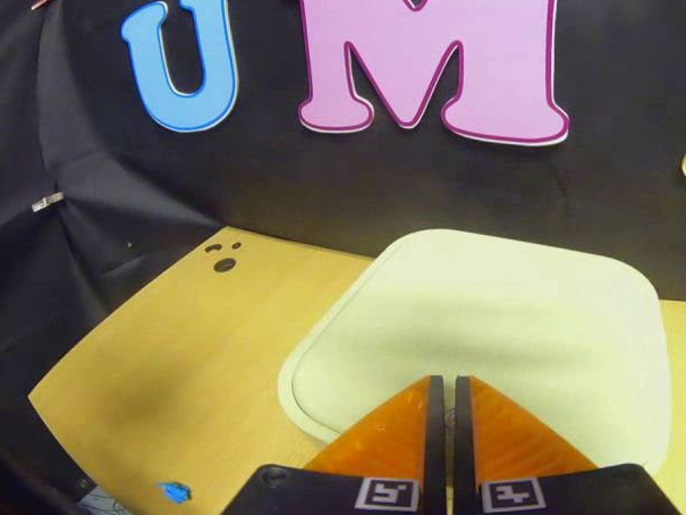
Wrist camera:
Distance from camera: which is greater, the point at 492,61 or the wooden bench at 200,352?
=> The wooden bench at 200,352
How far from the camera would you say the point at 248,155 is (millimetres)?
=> 614 millimeters
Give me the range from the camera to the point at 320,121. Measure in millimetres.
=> 480 millimeters
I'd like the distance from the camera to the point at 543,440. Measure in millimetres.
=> 83 millimeters
